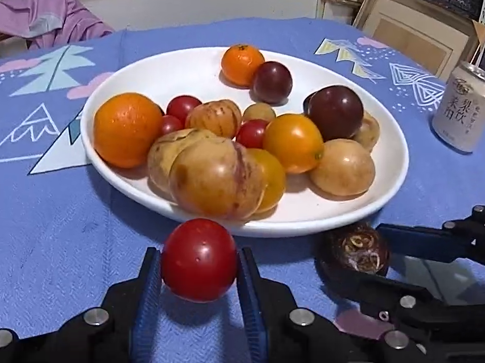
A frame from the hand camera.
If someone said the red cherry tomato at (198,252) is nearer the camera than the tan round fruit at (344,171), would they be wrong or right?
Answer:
right
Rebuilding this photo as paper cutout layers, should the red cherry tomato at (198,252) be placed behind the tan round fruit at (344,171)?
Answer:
no
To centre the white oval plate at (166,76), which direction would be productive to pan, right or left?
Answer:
left
